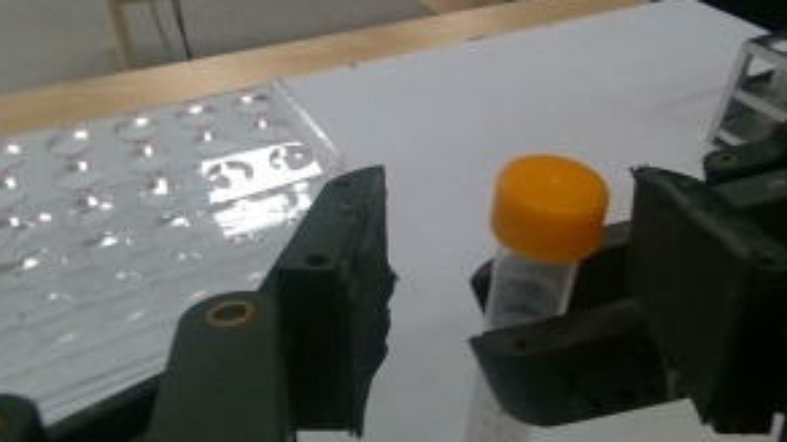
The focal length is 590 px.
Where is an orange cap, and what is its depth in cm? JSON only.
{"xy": [551, 195], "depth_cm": 10.8}
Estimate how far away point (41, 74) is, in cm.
176.7
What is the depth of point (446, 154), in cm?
36.6
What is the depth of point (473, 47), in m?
0.490
